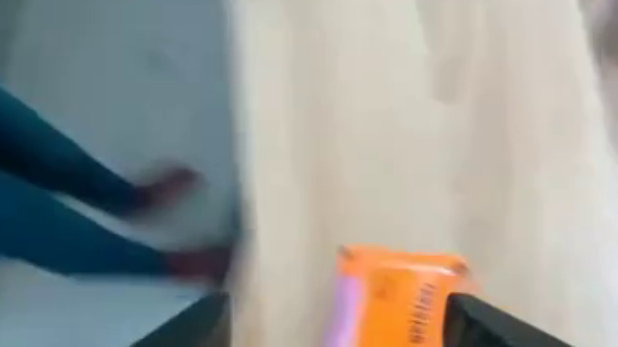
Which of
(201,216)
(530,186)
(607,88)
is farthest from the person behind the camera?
(201,216)

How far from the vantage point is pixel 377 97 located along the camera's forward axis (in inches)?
12.25

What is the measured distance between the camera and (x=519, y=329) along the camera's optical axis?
86mm

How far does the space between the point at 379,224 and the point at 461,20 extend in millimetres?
122

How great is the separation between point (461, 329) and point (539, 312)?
18.5 centimetres

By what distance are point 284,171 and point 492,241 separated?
0.121m

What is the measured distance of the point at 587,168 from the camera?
266 millimetres

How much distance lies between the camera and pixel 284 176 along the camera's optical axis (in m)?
0.316

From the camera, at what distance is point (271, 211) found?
0.312 metres

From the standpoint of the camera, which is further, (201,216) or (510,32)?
(201,216)

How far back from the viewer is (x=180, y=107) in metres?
1.609

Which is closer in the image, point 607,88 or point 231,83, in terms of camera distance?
point 607,88

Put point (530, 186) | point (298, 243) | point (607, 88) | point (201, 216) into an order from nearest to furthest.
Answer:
point (530, 186) < point (298, 243) < point (607, 88) < point (201, 216)

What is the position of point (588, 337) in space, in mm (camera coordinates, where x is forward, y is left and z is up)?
(245, -129, -76)

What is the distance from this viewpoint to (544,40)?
0.290m

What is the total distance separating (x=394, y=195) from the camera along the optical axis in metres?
0.293

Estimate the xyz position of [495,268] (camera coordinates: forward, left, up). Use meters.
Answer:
(0.267, -0.092, -0.047)

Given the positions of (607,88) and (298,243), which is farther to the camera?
(607,88)

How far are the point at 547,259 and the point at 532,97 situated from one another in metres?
0.084

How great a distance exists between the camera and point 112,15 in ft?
5.912

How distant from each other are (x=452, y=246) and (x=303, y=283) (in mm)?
82

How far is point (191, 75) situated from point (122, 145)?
11.84 inches

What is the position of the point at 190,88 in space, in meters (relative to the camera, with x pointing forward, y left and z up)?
(1.617, 0.354, 0.248)
